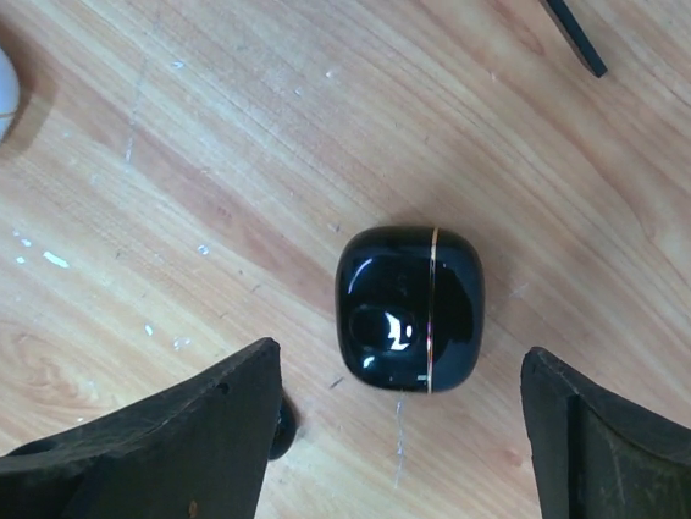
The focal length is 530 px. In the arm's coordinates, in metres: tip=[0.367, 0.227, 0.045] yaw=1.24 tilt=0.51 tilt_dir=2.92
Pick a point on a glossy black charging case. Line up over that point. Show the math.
Glossy black charging case: at (409, 274)
Spot straight below the gripper: (401, 347)
Error right in the picture ≈ 0.002 m
Error up in the picture ≈ 0.022 m
Picture right, in the arm's axes = (cos(yaw), sin(yaw)) = (cos(1.24), sin(1.24)) = (0.325, 0.946)
Picture up, in the arm's axes = (-sin(yaw), cos(yaw)) = (-0.946, 0.325)
Move = error right × picture right + error up × picture up = 0.002 × (0.325, 0.946) + 0.022 × (-0.946, 0.325) = (-0.020, 0.009) m
Goal = tip + move = (0.367, 0.227) + (-0.020, 0.009) = (0.347, 0.236) m
Distance to move = √((-0.020)² + 0.009²) = 0.022 m
Lined up to begin with (within 0.02 m)? 0.022 ≥ 0.02, so no
